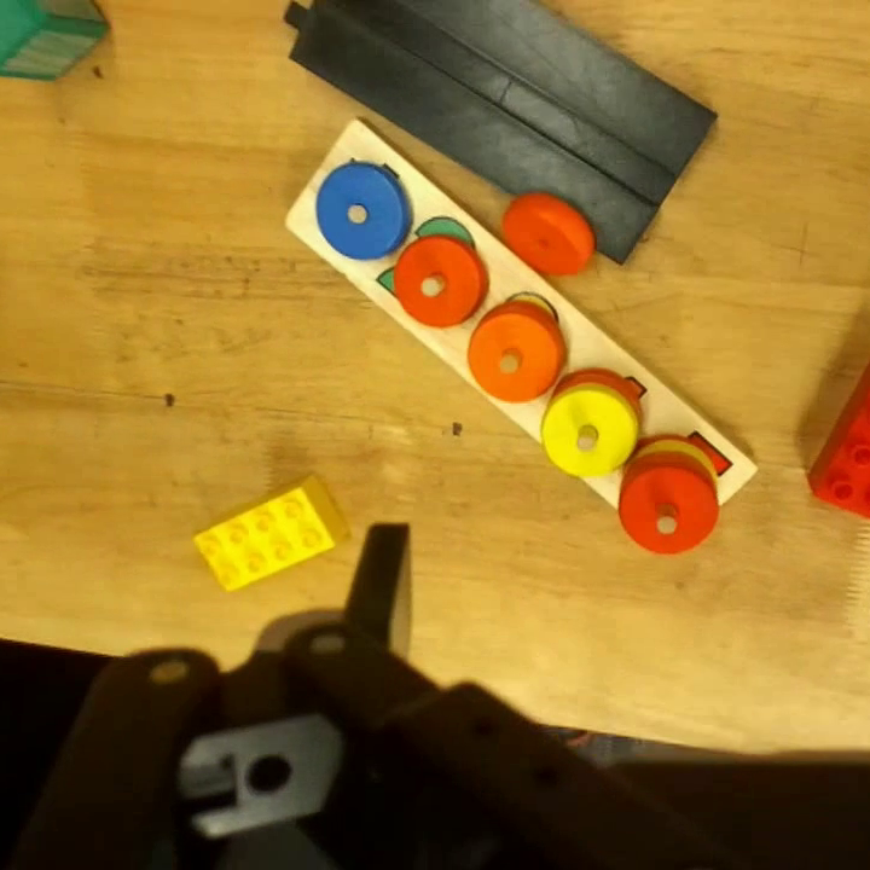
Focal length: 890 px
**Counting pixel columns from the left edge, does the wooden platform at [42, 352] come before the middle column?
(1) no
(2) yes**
2

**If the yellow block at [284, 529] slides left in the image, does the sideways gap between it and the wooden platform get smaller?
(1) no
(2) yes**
2

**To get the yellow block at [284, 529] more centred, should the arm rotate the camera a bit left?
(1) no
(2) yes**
2

